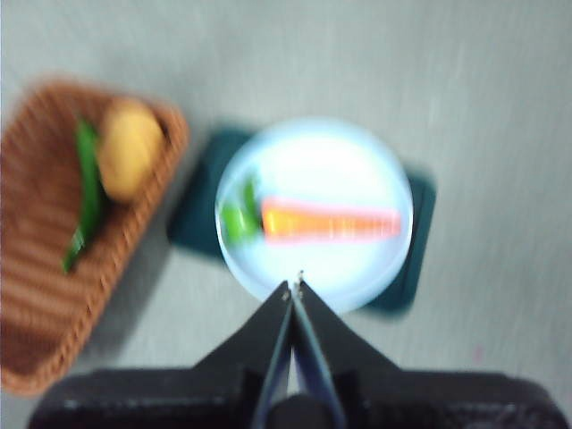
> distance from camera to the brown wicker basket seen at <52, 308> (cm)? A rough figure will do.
40 centimetres.
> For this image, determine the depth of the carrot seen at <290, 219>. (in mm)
392 millimetres.
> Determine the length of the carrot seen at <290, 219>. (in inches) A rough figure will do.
5 inches.
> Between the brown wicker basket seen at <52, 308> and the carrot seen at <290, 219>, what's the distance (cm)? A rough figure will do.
26 centimetres.
